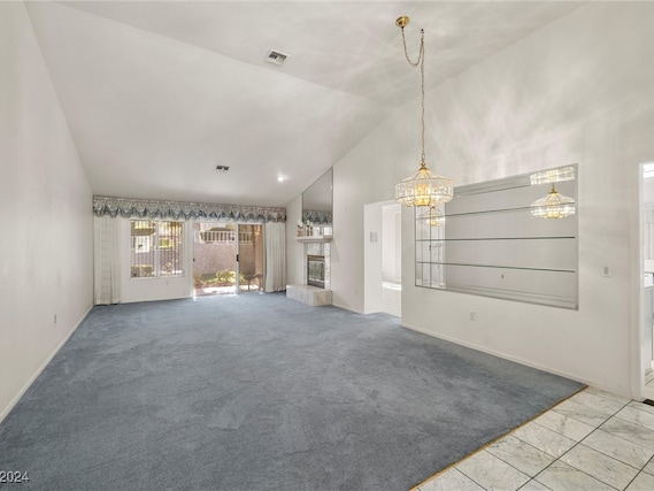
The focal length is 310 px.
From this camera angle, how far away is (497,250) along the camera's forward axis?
4.46m

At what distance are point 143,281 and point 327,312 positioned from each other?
476 centimetres

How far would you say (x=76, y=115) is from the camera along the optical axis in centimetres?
447

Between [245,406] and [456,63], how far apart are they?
4.45 metres

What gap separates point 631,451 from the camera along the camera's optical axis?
6.49 feet

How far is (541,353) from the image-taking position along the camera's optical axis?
3307 millimetres

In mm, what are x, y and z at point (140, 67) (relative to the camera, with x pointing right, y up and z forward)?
(-2188, 2097, 3724)

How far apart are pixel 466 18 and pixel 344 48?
4.18 ft

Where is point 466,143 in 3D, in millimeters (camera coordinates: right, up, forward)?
(1826, 1338, 4067)

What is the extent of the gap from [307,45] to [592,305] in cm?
396

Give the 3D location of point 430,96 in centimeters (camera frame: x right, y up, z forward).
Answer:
(150, 216, 451)

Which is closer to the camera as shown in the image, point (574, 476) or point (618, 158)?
point (574, 476)

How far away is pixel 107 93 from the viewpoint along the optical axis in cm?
409

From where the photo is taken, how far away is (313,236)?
756 cm

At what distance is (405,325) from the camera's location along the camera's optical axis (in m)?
5.03

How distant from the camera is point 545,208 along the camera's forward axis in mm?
3512

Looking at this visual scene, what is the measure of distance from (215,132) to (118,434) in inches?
172

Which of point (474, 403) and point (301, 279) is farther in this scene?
point (301, 279)

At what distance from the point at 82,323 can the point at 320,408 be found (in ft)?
16.5

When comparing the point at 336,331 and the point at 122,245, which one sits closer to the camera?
the point at 336,331

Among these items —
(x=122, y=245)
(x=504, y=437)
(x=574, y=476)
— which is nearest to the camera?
(x=574, y=476)

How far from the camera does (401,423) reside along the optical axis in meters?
2.31

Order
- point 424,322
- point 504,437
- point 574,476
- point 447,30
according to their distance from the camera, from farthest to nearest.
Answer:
point 424,322, point 447,30, point 504,437, point 574,476
